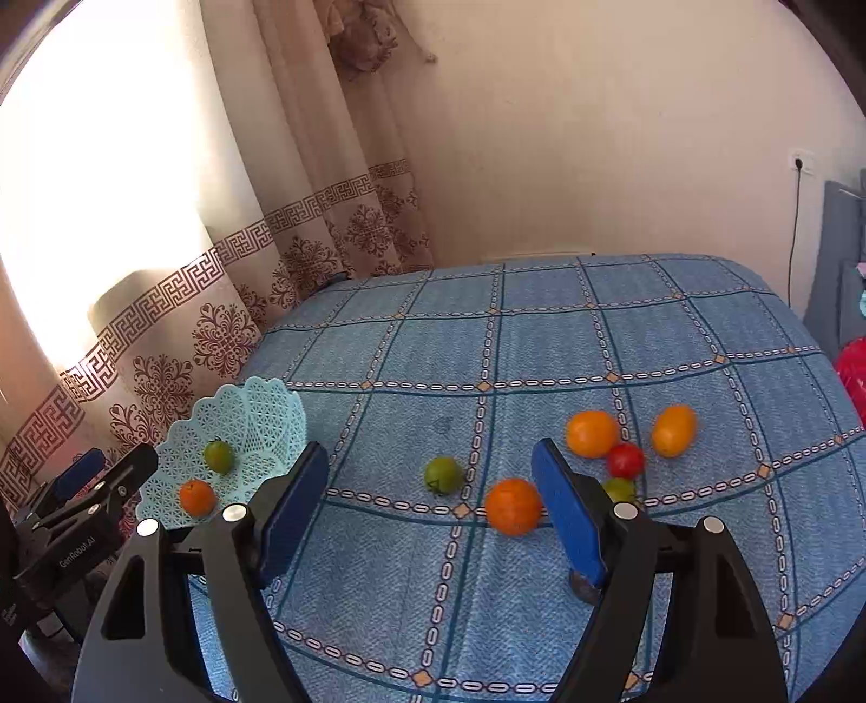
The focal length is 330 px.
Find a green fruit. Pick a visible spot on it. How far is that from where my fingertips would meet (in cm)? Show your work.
Where the fingertips would meet: at (432, 448), depth ≈ 12.9 cm
Green fruit: at (443, 477), depth ≈ 23.3 cm
Forward = object depth - fingertip depth = 23.3 - 12.9 = 10.4 cm
Right of the fingertips ≈ 0.9 cm
Down from the fingertips ≈ 5.1 cm
Distance = √(forward² + right² + down²) = √(10.4² + 0.9² + 5.1²) = 11.6 cm
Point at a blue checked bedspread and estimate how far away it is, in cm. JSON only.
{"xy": [401, 599], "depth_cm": 18.2}
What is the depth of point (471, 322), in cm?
40.9
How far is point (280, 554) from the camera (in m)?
0.07
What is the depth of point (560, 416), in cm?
27.3
